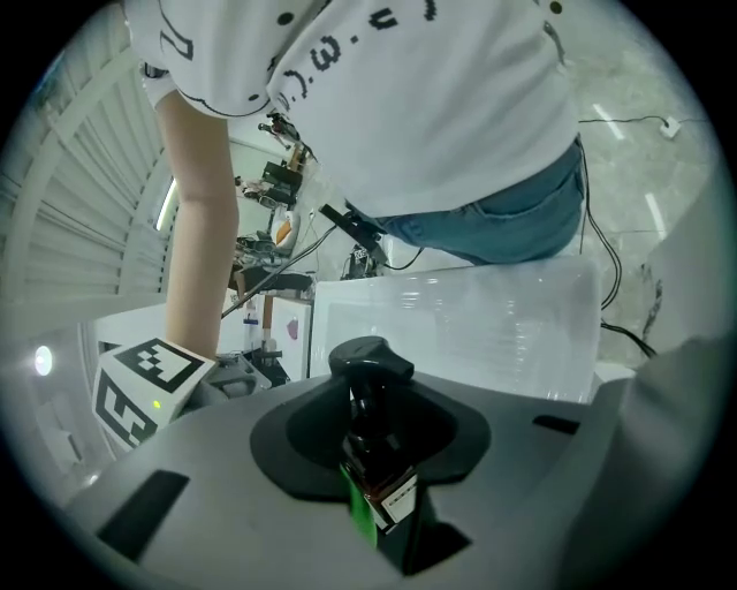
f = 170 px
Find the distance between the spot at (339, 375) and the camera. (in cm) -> The depth is 8.7 centimetres.
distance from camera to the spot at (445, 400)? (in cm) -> It's roughly 6.0 centimetres from the lens.
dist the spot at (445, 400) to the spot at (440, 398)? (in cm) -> Roughly 0.3 centimetres in a straight line.
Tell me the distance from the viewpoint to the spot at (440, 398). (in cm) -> Its depth is about 6.3 centimetres.
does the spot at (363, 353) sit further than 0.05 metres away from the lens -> yes
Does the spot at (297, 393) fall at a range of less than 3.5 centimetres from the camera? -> no
